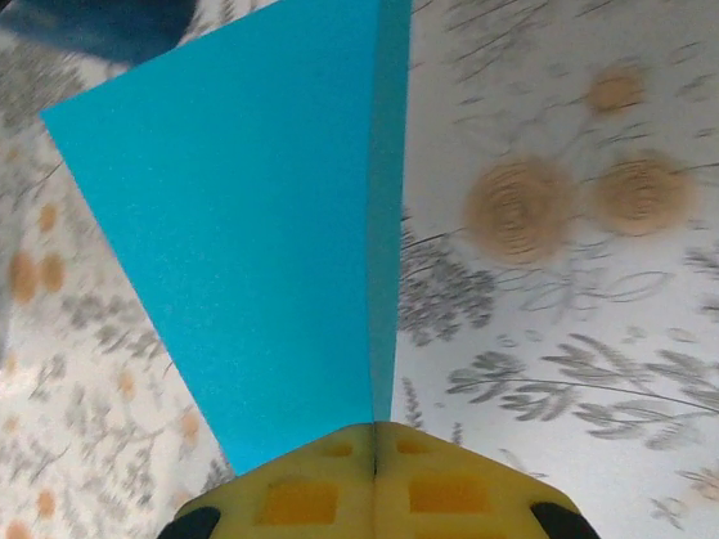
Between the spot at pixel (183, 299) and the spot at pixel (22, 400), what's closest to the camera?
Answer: The spot at pixel (183, 299)
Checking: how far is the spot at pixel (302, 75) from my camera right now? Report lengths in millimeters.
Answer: Approximately 76 mm
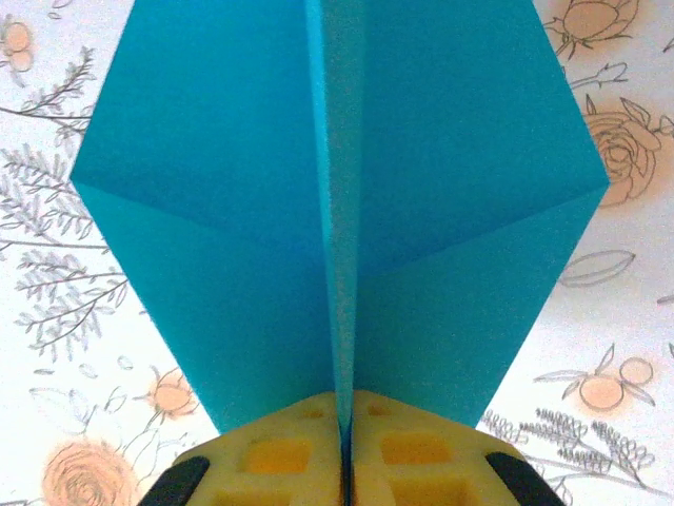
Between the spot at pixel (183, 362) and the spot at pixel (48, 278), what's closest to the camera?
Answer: The spot at pixel (183, 362)
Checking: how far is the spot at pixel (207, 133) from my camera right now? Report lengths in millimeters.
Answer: Approximately 65 mm
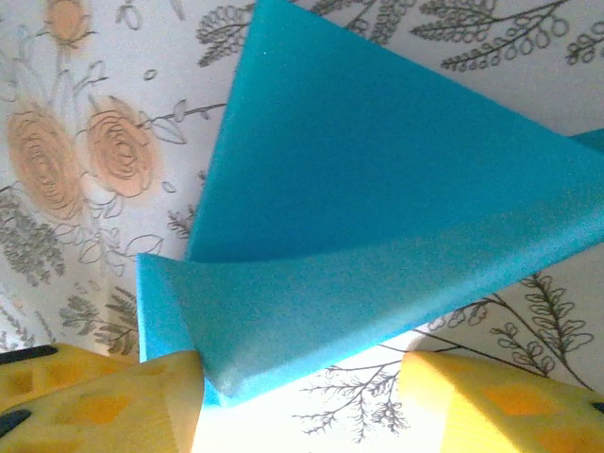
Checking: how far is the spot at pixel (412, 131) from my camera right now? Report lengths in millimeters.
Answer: Approximately 69 mm
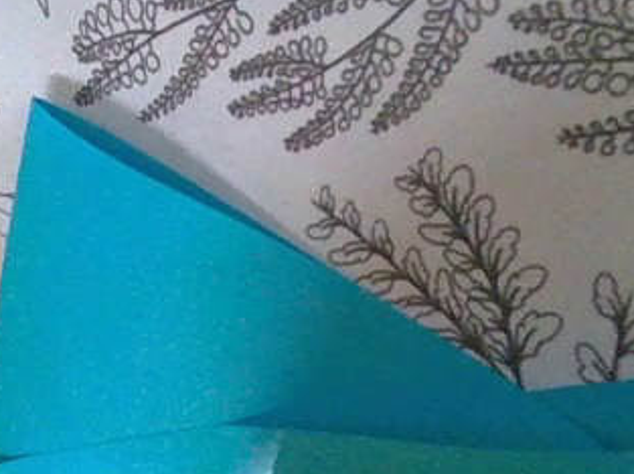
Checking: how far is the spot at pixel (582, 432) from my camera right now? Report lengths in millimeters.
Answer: Approximately 68 mm
